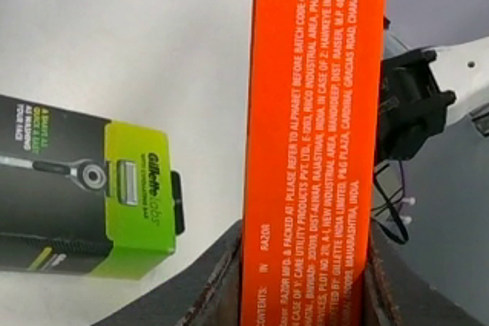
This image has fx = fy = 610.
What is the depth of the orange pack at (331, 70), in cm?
11.5
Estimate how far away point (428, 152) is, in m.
0.80
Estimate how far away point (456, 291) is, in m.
0.69
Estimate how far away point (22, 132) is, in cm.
37.5
